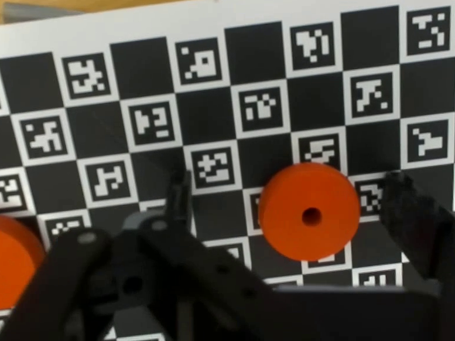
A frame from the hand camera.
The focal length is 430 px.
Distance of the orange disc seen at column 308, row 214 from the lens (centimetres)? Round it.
16 centimetres
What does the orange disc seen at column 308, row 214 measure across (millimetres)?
36 millimetres
